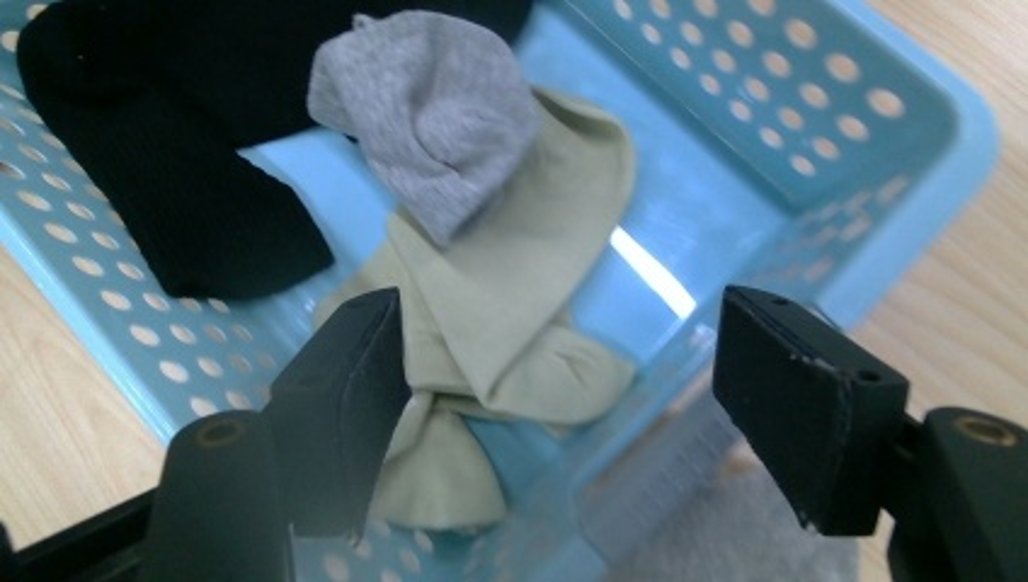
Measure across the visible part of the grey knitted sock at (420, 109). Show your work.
Real span ~ 6.2 cm
Opposite edges: (369, 160), (495, 36)
Apparent span = sqrt((495 - 369)**2 + (160 - 36)**2) = 177 px
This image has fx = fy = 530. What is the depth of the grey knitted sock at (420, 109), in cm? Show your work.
Distance = focal length * real span / apparent span = 530 * 6.2 / 177 = 18.6 cm
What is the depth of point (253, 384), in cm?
18.2
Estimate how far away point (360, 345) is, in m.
0.080
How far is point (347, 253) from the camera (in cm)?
22.5
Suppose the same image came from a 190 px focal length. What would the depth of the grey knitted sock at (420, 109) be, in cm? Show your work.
Distance = focal length * real span / apparent span = 190 * 6.2 / 177 = 6.7 cm
